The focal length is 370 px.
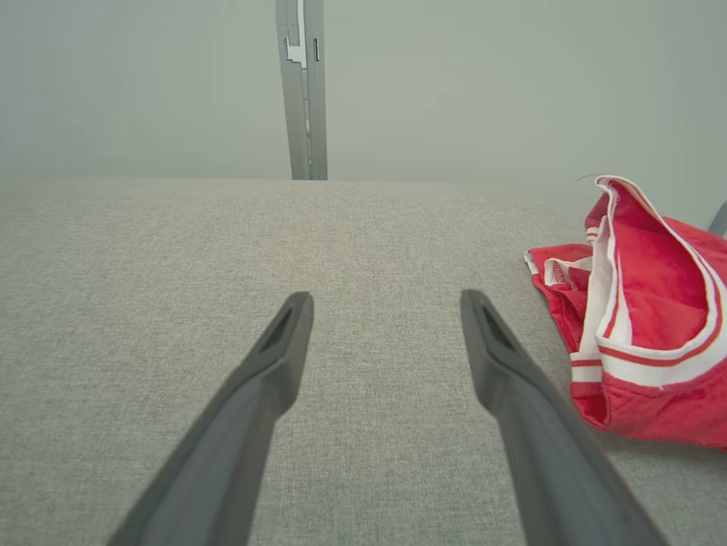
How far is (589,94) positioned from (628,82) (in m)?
0.076

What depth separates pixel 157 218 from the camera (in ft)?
1.163

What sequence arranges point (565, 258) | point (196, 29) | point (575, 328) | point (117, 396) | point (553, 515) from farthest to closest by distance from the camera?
1. point (196, 29)
2. point (565, 258)
3. point (575, 328)
4. point (117, 396)
5. point (553, 515)

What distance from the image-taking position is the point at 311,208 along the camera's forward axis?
0.387m

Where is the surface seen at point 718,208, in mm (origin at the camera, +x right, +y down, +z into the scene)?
(843, -152, 838)

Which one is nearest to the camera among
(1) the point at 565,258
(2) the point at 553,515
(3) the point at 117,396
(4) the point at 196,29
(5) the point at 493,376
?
(2) the point at 553,515

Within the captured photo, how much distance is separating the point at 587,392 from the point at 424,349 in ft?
0.299

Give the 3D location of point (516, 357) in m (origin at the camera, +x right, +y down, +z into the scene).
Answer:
(0.033, 0.018, 0.079)

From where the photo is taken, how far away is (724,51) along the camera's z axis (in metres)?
0.645

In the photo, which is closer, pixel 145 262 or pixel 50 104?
pixel 145 262

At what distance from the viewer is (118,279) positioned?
27.5 cm

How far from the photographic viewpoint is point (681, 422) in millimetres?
173

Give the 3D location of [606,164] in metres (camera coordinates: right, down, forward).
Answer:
(0.514, -0.231, 0.768)

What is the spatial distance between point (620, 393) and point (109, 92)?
0.844 metres

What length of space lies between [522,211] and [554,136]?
44.1cm

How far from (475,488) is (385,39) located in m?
0.681

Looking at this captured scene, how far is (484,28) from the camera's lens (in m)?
0.625

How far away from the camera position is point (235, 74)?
2.134 ft

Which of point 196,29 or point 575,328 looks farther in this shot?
point 196,29

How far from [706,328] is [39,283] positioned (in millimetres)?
426

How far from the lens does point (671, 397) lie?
0.174 m

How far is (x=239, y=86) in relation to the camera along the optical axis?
662 millimetres

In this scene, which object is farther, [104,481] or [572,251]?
[572,251]
